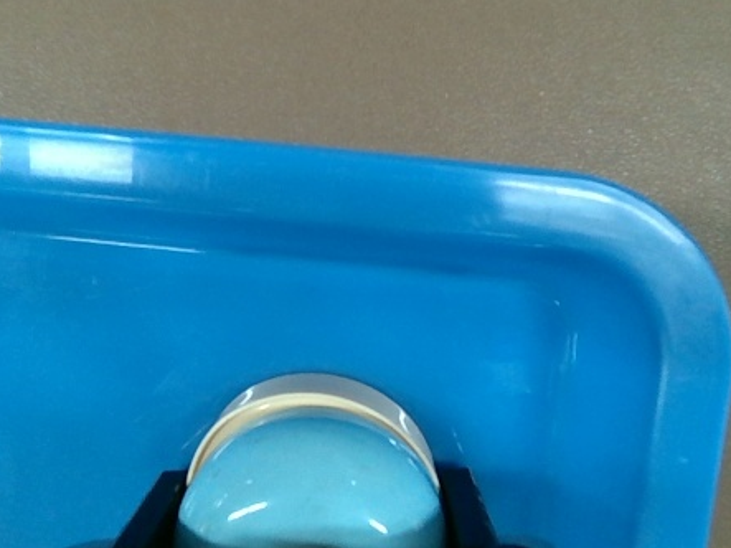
Range to point (382,81)? (Unit: inches) Number only. Answer: 5.8
Estimate the real-world distance between point (730,109) and point (505,193). (Unit: inches) Number only. Answer: 2.7
What is the distance between the camera and the tray at (322,279)? (Unit: inches) Number only. Answer: 5.9
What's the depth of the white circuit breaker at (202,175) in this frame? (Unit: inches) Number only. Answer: not found
